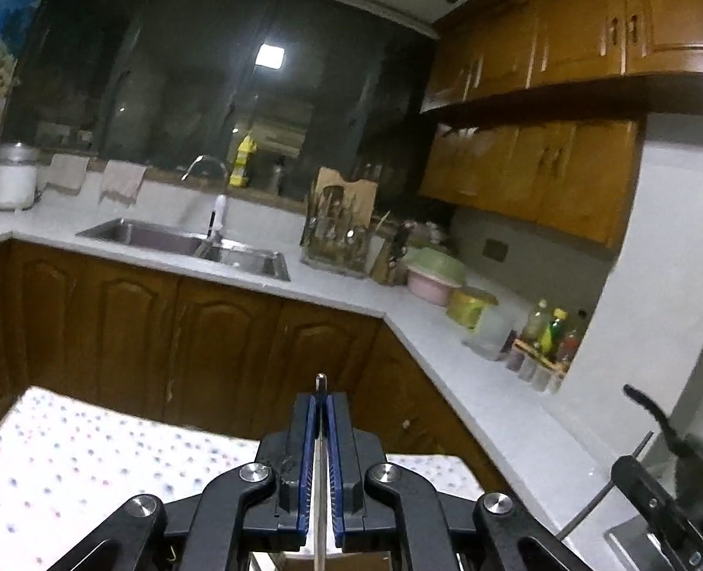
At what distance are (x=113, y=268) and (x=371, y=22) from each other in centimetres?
174.5

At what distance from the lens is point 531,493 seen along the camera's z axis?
1.602 feet

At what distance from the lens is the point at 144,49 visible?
1.358 metres

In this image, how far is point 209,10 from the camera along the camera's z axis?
1382 mm

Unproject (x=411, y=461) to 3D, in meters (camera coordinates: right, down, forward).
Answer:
(0.111, 0.306, 0.581)

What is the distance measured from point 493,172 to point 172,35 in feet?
5.477

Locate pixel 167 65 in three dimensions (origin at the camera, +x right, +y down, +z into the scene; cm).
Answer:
(-88.6, -113.9, 142.5)

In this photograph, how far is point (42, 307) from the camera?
949mm

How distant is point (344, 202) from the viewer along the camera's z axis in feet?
4.903

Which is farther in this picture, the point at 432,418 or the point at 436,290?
the point at 436,290

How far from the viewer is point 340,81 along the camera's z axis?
1.678 metres

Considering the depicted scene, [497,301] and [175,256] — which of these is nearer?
[175,256]

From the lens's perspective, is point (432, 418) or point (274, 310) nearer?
point (432, 418)

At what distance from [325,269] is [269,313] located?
458mm

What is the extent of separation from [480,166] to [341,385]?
1.017 m

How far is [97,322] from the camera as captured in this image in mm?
1026

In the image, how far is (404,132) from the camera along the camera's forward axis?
1828 mm
